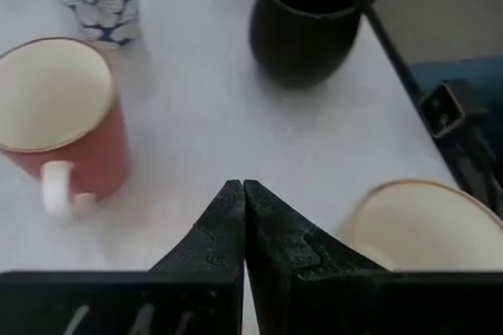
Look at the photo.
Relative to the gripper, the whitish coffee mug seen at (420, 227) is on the right.
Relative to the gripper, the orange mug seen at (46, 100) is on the left.
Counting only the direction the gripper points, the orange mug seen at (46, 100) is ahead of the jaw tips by 0.13 meters.
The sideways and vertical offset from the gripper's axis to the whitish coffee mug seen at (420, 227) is 0.11 meters right and 0.06 meters down.
